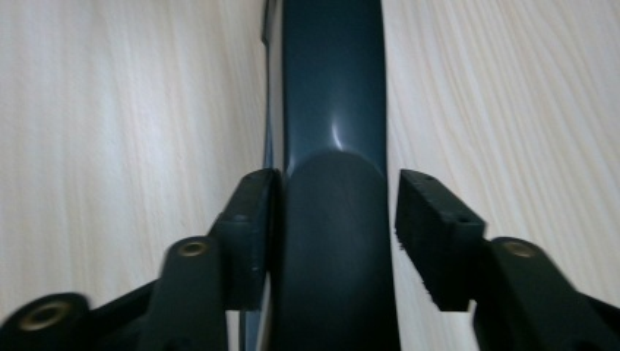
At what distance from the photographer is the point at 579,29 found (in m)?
0.225

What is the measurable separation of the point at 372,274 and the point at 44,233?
6.33 inches

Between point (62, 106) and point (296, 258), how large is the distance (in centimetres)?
16.0

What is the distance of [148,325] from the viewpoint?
1.91 inches

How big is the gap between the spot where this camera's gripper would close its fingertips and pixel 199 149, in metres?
0.091

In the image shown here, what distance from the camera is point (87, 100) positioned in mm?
166

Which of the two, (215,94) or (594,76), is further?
(594,76)

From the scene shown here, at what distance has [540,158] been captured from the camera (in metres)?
0.201

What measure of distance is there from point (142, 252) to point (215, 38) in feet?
0.403

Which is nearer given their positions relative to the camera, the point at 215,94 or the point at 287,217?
the point at 287,217

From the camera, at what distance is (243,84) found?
0.590 feet

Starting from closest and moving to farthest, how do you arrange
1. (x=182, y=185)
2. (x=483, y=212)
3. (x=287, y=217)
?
(x=287, y=217), (x=182, y=185), (x=483, y=212)

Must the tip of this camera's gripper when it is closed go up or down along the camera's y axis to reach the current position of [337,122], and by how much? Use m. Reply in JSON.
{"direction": "up", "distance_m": 0.021}

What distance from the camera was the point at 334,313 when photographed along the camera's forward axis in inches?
3.04

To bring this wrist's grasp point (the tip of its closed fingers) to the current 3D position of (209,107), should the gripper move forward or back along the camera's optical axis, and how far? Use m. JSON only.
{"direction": "forward", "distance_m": 0.062}

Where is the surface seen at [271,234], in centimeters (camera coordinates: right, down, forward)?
(-1.1, 1.6, 8.8)

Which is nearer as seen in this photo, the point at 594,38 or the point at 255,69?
the point at 255,69

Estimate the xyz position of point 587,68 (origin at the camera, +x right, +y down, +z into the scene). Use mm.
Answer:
(193, -75, 220)

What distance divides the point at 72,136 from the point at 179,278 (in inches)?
5.78

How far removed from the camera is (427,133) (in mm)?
192

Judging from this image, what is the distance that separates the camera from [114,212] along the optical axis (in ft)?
0.520

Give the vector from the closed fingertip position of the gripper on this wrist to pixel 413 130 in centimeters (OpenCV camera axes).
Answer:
(5.3, -3.3, 7.9)

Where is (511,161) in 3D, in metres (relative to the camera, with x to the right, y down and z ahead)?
(0.126, -0.008, 0.198)

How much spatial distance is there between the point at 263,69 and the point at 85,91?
0.311 ft

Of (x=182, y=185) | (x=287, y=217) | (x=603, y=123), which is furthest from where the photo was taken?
(x=603, y=123)

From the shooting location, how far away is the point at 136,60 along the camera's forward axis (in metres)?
0.173

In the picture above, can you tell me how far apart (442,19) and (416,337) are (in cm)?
19.6
